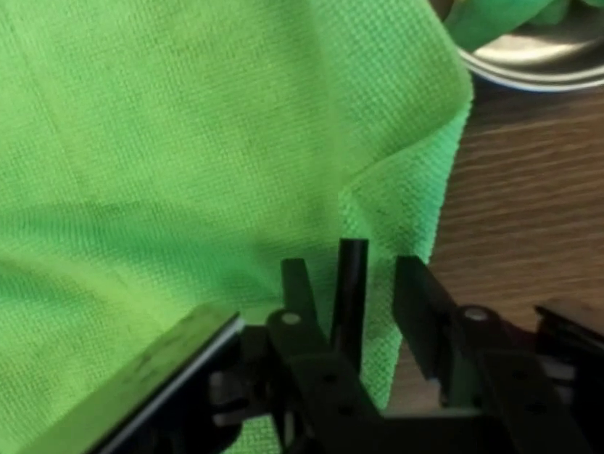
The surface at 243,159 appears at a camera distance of 19.4 centimeters.
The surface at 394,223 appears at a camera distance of 16.3 centimeters.
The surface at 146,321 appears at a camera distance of 19.8 centimeters.
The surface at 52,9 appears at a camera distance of 18.2 centimeters.
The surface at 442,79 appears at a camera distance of 15.1 centimeters.
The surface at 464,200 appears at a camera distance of 19.9 centimeters.
